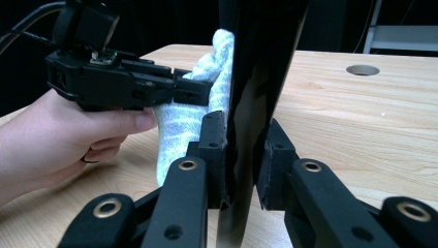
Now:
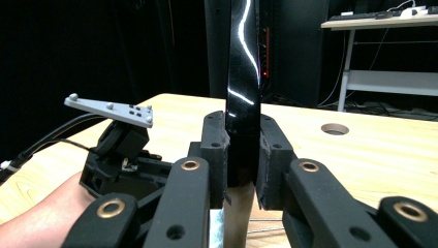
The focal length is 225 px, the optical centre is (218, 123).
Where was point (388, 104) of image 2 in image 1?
hidden
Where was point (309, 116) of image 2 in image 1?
[332, 59]
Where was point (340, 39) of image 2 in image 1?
out of view
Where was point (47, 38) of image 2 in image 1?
out of view
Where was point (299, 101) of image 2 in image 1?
hidden
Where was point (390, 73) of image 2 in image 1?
[425, 28]
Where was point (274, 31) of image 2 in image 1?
out of view
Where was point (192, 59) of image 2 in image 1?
[203, 14]
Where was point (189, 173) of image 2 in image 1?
on the gripper
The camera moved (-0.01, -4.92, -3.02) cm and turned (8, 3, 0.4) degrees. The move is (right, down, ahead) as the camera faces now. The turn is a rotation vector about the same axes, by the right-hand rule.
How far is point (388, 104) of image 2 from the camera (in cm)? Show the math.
Match in image 1: hidden, so can't triangulate
Estimated depth ≈ 183.4 cm
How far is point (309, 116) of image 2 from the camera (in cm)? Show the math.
Match in image 1: (332, 59)
Lens distortion: small
Corrected for the turn = (332, 59) rotated by (-8, -3, -0.4) degrees = (314, 92)
Shift in y = 92 - 116 = -24 px
Pixels from centre = 92 - 123 = -31 px
Depth = (focal length × move down - pixels from centre × move ahead) / shift = (225 × (-4.92) - (-31) × (-3.02)) / (-24) = (-1107 - 93.62) / (-24) = -1200.62 / (-24) = 50.0 cm
